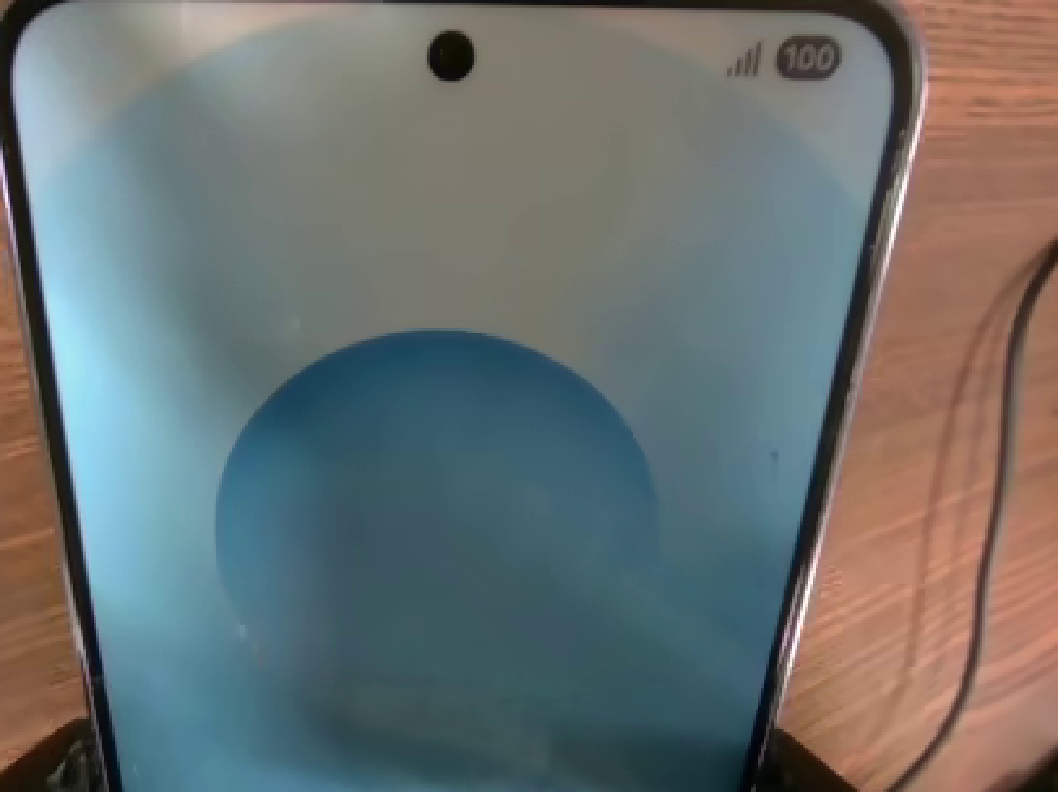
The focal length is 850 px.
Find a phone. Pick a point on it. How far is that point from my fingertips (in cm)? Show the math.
Where the fingertips would meet: at (417, 771), depth ≈ 9.5 cm
Phone: at (452, 248), depth ≈ 7.4 cm
Forward = object depth − fingertip depth = 7.4 − 9.5 = -2.1 cm
Right of the fingertips ≈ 0.3 cm
Down from the fingertips ≈ -5.3 cm
Total distance = √(forward² + right² + down²) = √((-2.1)² + 0.3² + (-5.3)²) = 5.7 cm
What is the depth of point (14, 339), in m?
0.114
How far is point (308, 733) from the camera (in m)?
0.091
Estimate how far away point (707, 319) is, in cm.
7.7
